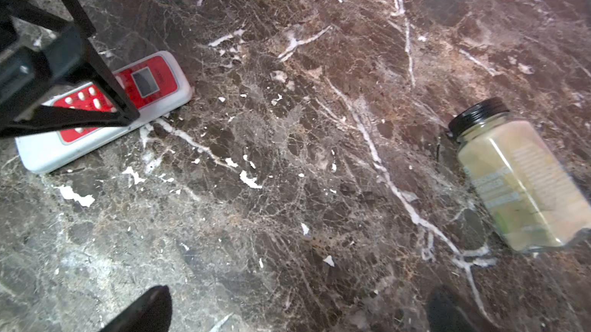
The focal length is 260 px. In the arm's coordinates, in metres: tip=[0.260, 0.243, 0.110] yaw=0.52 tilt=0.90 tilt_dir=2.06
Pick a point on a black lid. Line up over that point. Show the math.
Black lid: at (478, 117)
Spot straight below the gripper: (289, 292)
Gap right in the image ≈ 0.146 m
Gap up in the image ≈ 0.114 m
Image right, in the arm's axes = (cos(yaw), sin(yaw)) = (cos(0.52), sin(0.52)) = (0.868, 0.497)
Image up, in the arm's axes = (-sin(yaw), cos(yaw)) = (-0.497, 0.868)
Move = gap right × image right + gap up × image up = 0.146 × (0.868, 0.497) + 0.114 × (-0.497, 0.868) = (0.070, 0.172) m
New position = tip + move = (0.260, 0.243) + (0.070, 0.172) = (0.330, 0.415) m
Distance to move = √(0.070² + 0.172²) = 0.186 m
Lined up before moving (within 0.02 m)? 0.186 ≥ 0.02, so no
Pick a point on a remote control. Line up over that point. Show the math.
Remote control: at (165, 94)
Spot straight below the gripper: (289, 292)
Gap right in the image ≈ -0.106 m
Gap up in the image ≈ 0.143 m
Image right, in the arm's axes = (cos(yaw), sin(yaw)) = (cos(0.52), sin(0.52)) = (0.868, 0.497)
Image up, in the arm's axes = (-sin(yaw), cos(yaw)) = (-0.497, 0.868)
Move = gap right × image right + gap up × image up = -0.106 × (0.868, 0.497) + 0.143 × (-0.497, 0.868) = (-0.163, 0.071) m
New position = tip + move = (0.260, 0.243) + (-0.163, 0.071) = (0.097, 0.314) m
Distance to move = √((-0.163)² + 0.071²) = 0.178 m
Lined up before moving (within 0.02 m)? 0.178 ≥ 0.02, so no
